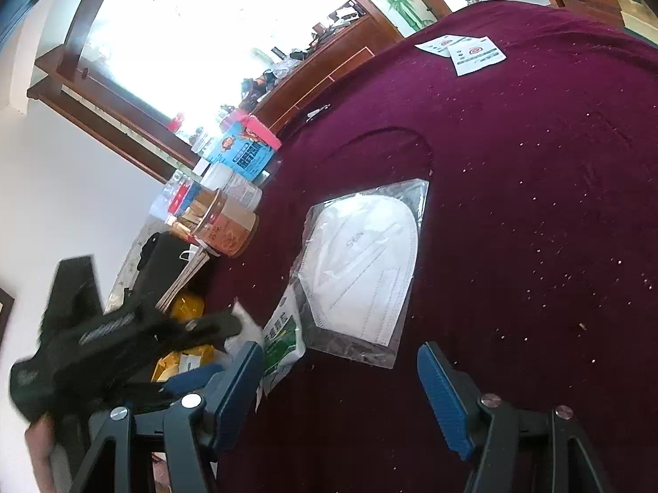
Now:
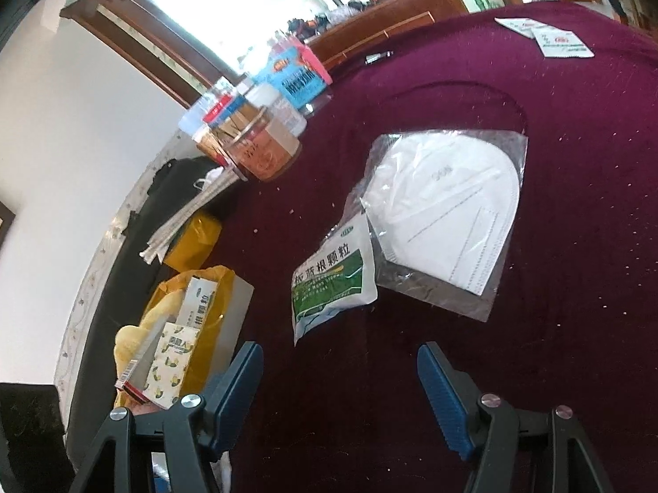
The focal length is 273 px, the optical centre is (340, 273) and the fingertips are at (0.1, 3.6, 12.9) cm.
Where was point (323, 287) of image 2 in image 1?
[274, 350]
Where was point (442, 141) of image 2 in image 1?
[356, 206]
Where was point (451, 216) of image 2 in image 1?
[362, 279]
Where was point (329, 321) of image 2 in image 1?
[284, 378]
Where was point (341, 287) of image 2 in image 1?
[284, 348]
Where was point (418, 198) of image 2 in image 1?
[337, 266]
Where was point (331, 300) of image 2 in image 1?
[280, 359]
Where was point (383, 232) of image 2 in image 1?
[313, 301]
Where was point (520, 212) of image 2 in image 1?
[420, 262]
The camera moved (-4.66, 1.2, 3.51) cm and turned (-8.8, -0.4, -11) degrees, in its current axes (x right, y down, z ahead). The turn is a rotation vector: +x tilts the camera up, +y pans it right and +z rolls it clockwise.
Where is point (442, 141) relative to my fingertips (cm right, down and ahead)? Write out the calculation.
In image 1: (356, 206)
Lens distortion: too large to triangulate
Depth ~ 17.8 cm
Right of the camera ~ 7.6 cm
Down from the camera ~ -9.9 cm
From the fingertips = (right, down, depth) - fingertips = (7.6, -9.9, 17.8) - (0.1, 3.6, 12.9) = (7.5, -13.5, 4.9) cm
Between the fingers? no
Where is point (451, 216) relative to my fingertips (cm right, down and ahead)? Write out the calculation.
In image 1: (362, 279)
Lens distortion: too large to triangulate
Depth ~ 14.4 cm
Right of the camera ~ 6.3 cm
Down from the camera ~ -3.2 cm
From the fingertips = (right, down, depth) - fingertips = (6.3, -3.2, 14.4) - (0.1, 3.6, 12.9) = (6.2, -6.8, 1.5) cm
Between the fingers? no
